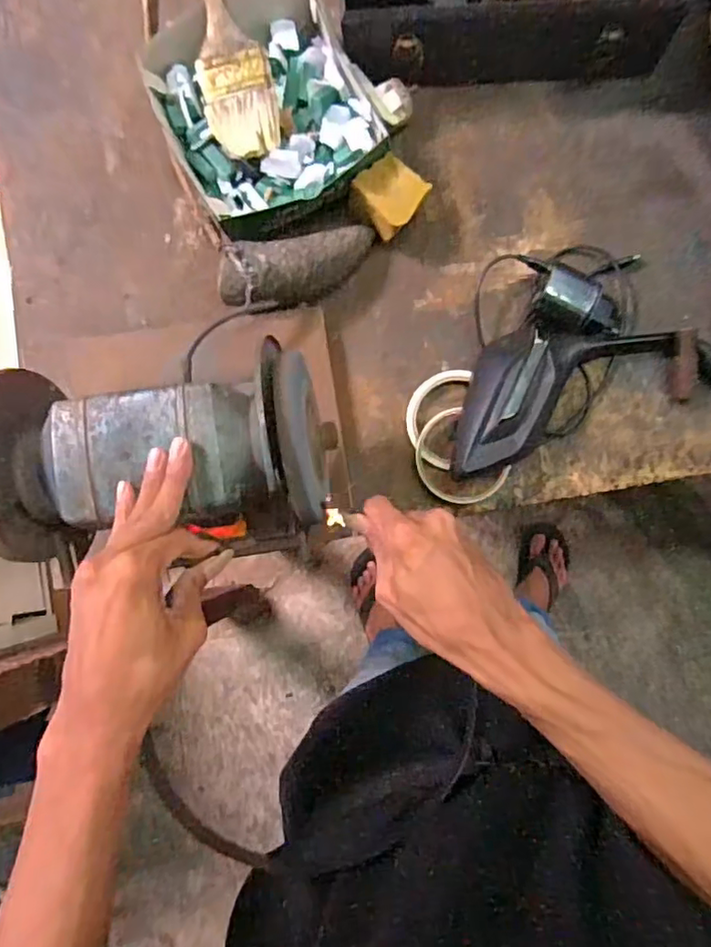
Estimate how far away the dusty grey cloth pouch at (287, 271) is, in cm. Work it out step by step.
Edge pixels: (217, 269), (375, 243)
True size: about 13.8 cm
Apparent size = sqrt((375 - 217)^2 + (269 - 243)^2) = 160 px
Focal length: about 590 px
Distance from the camera = focal length * true size / apparent size = 590 * 13.8 / 160 = 50.9 cm
